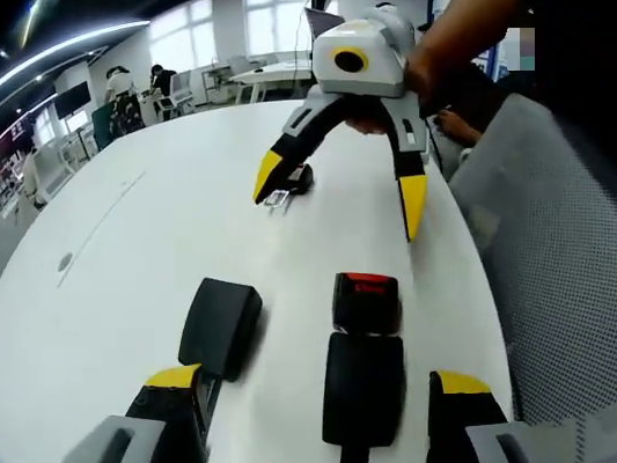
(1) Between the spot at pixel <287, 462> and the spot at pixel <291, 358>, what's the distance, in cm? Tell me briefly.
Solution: Approximately 7.9 cm.
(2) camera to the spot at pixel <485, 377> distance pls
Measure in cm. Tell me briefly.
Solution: Looks like 12.9 cm.
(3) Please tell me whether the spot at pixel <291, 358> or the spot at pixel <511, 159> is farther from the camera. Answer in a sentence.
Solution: The spot at pixel <511, 159> is further.
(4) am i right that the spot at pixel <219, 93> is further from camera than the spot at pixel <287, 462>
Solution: yes
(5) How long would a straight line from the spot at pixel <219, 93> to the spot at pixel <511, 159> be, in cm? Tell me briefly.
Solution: About 419.8 cm.
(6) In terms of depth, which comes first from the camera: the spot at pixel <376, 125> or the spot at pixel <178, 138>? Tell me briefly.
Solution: the spot at pixel <376, 125>
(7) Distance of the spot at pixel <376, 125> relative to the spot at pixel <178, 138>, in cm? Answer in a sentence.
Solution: My estimate is 54.8 cm.
